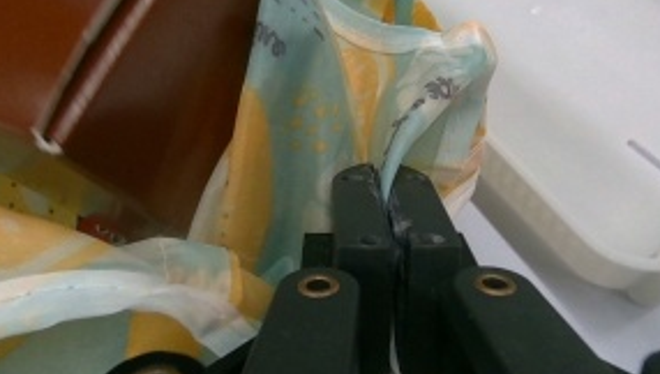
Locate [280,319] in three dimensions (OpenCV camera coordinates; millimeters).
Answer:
(-6, 17, 65)

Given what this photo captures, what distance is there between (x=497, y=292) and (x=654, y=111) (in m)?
0.23

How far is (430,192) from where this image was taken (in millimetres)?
97

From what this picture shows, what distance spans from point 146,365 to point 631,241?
0.22 metres

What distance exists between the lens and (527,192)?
8.15 inches

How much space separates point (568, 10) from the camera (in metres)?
0.29

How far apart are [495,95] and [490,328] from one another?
0.23 m

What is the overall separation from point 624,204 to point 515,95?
0.08m

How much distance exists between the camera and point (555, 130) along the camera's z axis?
252 mm

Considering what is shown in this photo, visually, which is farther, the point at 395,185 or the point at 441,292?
the point at 395,185

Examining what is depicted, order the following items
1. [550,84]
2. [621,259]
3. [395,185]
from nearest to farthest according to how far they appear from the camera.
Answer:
1. [395,185]
2. [621,259]
3. [550,84]

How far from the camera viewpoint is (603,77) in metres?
0.26

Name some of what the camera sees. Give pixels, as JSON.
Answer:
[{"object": "cloth", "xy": [402, 88]}, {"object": "brown box", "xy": [33, 28]}]

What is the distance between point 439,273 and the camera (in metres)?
0.08

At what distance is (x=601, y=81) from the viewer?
0.26 metres

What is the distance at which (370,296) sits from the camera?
8.1 centimetres

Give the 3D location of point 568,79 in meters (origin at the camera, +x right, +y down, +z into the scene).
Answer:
(0.129, -0.058, 0.266)

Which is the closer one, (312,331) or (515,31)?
(312,331)
